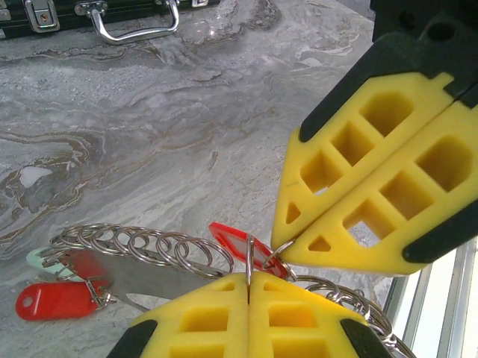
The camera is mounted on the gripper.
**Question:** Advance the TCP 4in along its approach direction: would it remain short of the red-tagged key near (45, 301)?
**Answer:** No

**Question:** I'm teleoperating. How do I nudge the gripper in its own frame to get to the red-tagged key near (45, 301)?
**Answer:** Left 12.2cm / down 7.2cm / forward 5.7cm

